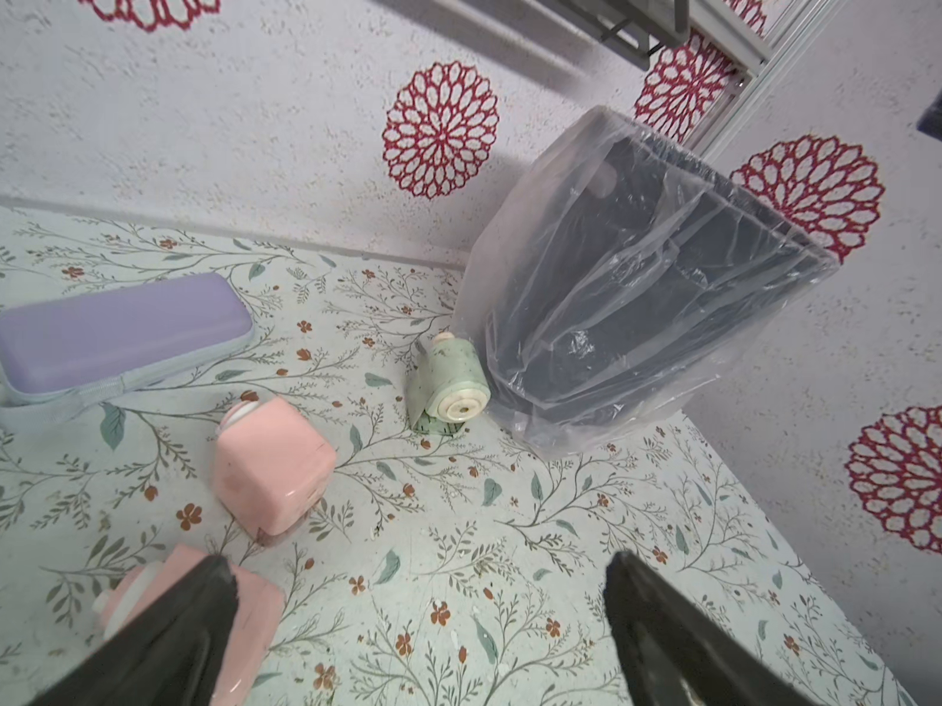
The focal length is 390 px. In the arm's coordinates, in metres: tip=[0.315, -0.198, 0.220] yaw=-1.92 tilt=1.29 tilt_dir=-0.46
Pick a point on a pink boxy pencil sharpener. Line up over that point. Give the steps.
Pink boxy pencil sharpener: at (274, 471)
Going straight down, the gripper lands at: (291, 697)
Gap right in the picture ~ -0.045 m
Gap up in the picture ~ 0.091 m
Picture right, in the arm's axes = (cos(yaw), sin(yaw)) = (cos(-1.92), sin(-1.92)) = (-0.342, -0.940)
Picture up, in the arm's axes = (-sin(yaw), cos(yaw)) = (0.940, -0.342)
Move = gap right * picture right + gap up * picture up = -0.045 * (-0.342, -0.940) + 0.091 * (0.940, -0.342) = (0.101, 0.011) m
Target = tip + move = (0.315, -0.198) + (0.101, 0.011) = (0.416, -0.187) m
Distance to move = sqrt(0.101**2 + 0.011**2) = 0.102 m
Lined up before moving (within 0.02 m)? 0.102 >= 0.02, so no
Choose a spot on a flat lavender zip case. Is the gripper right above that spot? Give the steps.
Flat lavender zip case: at (118, 330)
Going straight down, the gripper lands at: (291, 697)
Gap right in the picture ~ -0.180 m
Gap up in the picture ~ 0.187 m
Picture right, in the arm's axes = (cos(yaw), sin(yaw)) = (cos(-1.92), sin(-1.92)) = (-0.342, -0.940)
Picture up, in the arm's axes = (-sin(yaw), cos(yaw)) = (0.940, -0.342)
Move = gap right * picture right + gap up * picture up = -0.180 * (-0.342, -0.940) + 0.187 * (0.940, -0.342) = (0.237, 0.105) m
Target = tip + move = (0.315, -0.198) + (0.237, 0.105) = (0.552, -0.093) m
Distance to move = sqrt(0.237**2 + 0.105**2) = 0.259 m
Lined up (within 0.02 m)? 0.259 >= 0.02, so no
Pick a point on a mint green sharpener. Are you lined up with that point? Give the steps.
Mint green sharpener: at (449, 386)
Going straight down, the gripper lands at: (291, 697)
Gap right in the picture ~ 0.078 m
Gap up in the picture ~ 0.200 m
Picture right, in the arm's axes = (cos(yaw), sin(yaw)) = (cos(-1.92), sin(-1.92)) = (-0.342, -0.940)
Picture up, in the arm's axes = (-sin(yaw), cos(yaw)) = (0.940, -0.342)
Move = gap right * picture right + gap up * picture up = 0.078 * (-0.342, -0.940) + 0.200 * (0.940, -0.342) = (0.161, -0.142) m
Target = tip + move = (0.315, -0.198) + (0.161, -0.142) = (0.476, -0.340) m
Distance to move = sqrt(0.161**2 + (-0.142)**2) = 0.215 m
Lined up (within 0.02 m)? 0.215 >= 0.02, so no
